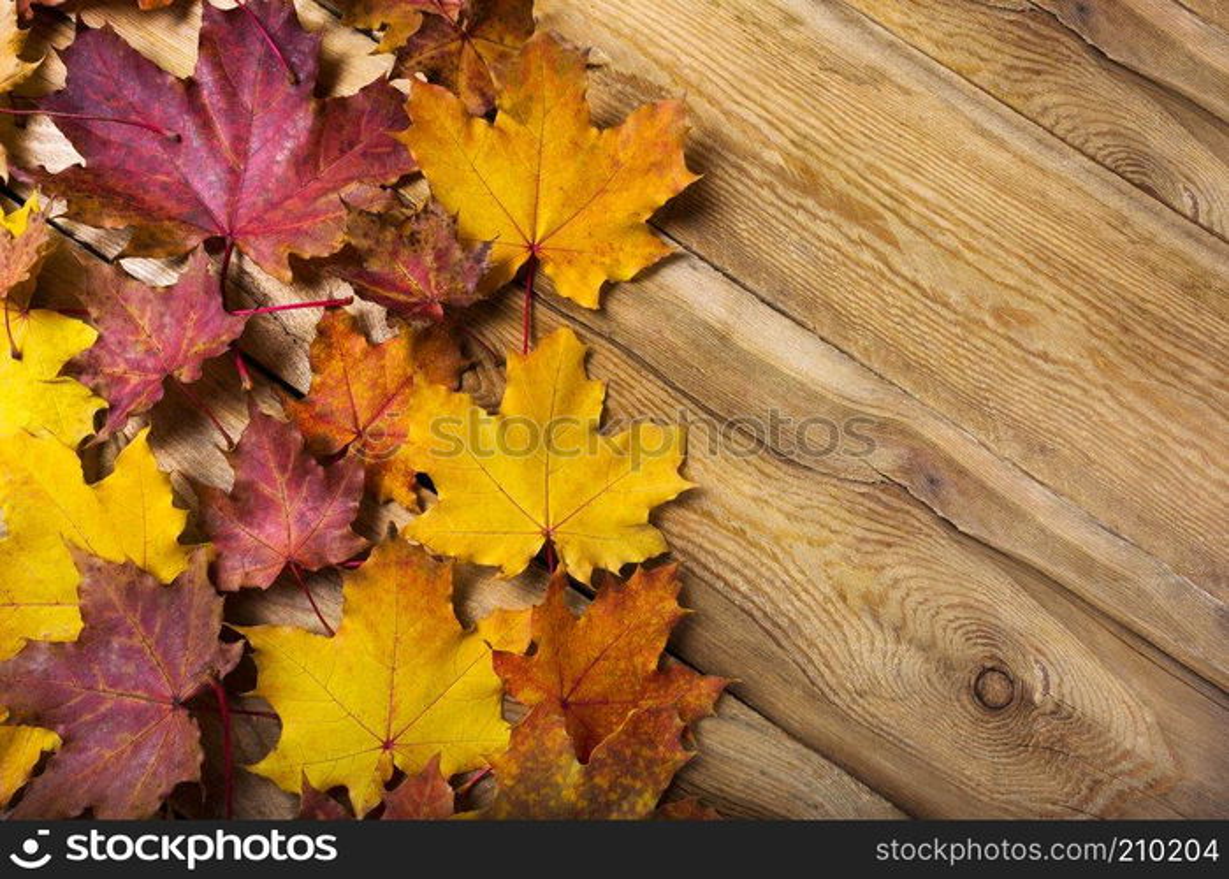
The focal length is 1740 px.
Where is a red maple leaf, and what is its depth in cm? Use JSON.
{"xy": [280, 508], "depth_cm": 77.4}
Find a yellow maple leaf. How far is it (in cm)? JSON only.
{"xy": [552, 171], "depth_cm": 77.8}
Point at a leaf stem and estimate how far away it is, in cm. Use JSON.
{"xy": [225, 748], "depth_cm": 78.6}
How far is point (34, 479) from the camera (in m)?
0.763
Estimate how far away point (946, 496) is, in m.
0.806
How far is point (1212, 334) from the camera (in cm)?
81.3
